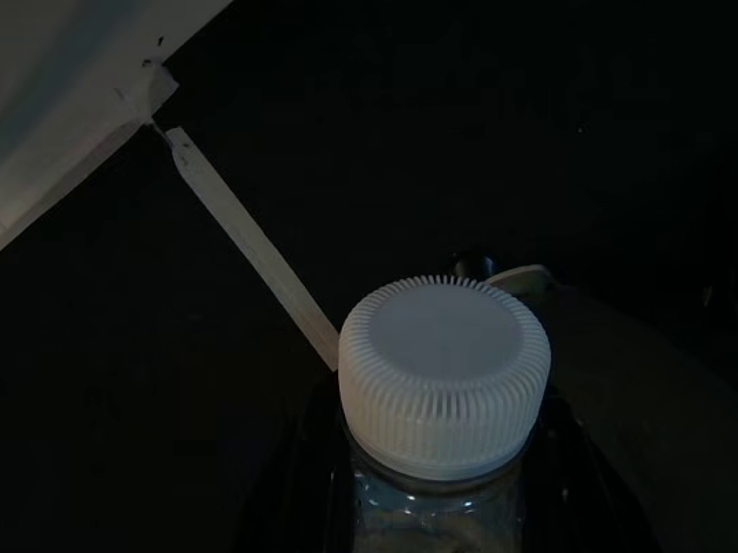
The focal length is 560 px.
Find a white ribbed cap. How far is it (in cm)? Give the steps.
Position in the image: (445, 358)
Endpoints: (340, 378), (546, 378)
Span in pixels = 546 − 340 = 206 px
True span ≈ 2.7 cm
Distance = focal length × true span / span in pixels = 560 × 2.7 / 206 = 7.3 cm
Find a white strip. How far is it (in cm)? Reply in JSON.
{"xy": [193, 164], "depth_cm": 57.8}
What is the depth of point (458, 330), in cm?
7.5
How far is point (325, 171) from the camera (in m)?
0.579
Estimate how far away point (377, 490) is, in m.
0.076
